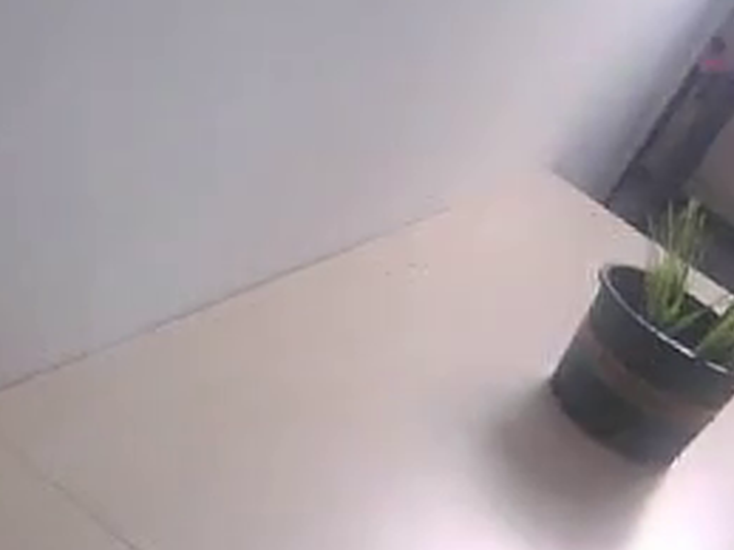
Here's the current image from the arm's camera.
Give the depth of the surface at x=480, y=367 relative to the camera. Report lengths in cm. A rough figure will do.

129 centimetres

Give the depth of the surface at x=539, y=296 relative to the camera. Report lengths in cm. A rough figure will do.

151 centimetres

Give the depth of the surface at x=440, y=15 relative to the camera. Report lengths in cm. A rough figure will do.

114 centimetres

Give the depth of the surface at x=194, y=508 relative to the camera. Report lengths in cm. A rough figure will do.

91 centimetres

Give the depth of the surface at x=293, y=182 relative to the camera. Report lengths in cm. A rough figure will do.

110 centimetres

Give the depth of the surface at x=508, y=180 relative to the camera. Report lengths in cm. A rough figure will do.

171 centimetres

